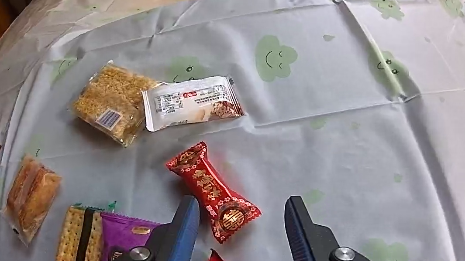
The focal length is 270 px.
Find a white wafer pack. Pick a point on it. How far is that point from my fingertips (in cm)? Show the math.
Where the fingertips would meet: pixel (243, 204), depth ≈ 12.9 cm
White wafer pack: pixel (202, 99), depth ≈ 24.3 cm
Ahead = object depth - fingertip depth = 24.3 - 12.9 = 11.4 cm
Right of the fingertips ≈ -3.7 cm
Down from the fingertips ≈ -6.6 cm
Straight-line distance = √(ahead² + right² + down²) = √(11.4² + (-3.7)² + (-6.6)²) = 13.7 cm
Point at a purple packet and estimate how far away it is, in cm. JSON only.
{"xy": [124, 233], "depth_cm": 17.3}
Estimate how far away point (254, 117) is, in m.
0.243
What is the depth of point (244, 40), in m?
0.300
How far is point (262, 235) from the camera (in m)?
0.185
